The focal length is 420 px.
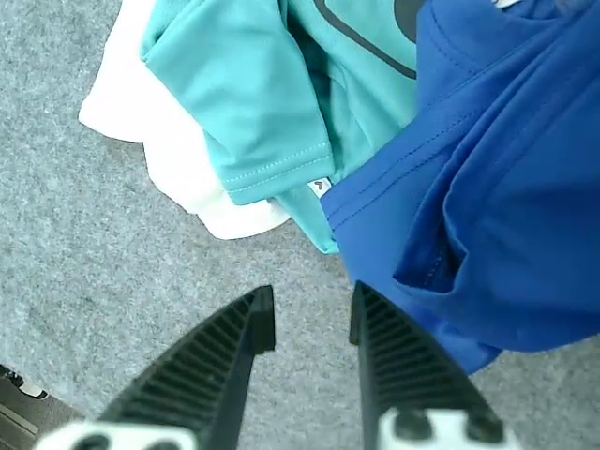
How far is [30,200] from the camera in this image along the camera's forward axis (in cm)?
28.2

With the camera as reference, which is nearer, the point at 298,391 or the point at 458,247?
the point at 458,247

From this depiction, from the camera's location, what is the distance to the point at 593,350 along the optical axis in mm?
215

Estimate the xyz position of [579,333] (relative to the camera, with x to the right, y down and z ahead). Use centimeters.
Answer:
(11.9, 4.5, 17.9)

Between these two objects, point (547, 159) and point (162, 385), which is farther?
point (547, 159)

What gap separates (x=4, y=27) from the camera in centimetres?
27.5

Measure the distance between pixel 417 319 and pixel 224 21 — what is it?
0.16 meters

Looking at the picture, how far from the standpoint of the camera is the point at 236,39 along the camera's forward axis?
7.05 inches

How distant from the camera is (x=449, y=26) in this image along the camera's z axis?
0.17m

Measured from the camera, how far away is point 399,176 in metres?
0.19

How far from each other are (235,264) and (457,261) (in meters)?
0.14

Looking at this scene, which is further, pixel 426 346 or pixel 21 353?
pixel 21 353

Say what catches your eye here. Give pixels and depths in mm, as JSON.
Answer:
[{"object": "white shirt", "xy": [170, 151], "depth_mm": 219}, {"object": "blue shirt", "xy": [506, 187], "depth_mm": 166}, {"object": "teal shirt", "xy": [273, 84], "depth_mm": 189}]

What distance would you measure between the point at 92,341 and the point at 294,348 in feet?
0.45

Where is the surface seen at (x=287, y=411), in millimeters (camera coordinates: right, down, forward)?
(-7, 112, 257)

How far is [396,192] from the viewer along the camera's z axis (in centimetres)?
19.1

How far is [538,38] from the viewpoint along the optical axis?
15.8cm

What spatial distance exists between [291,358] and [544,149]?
6.81 inches
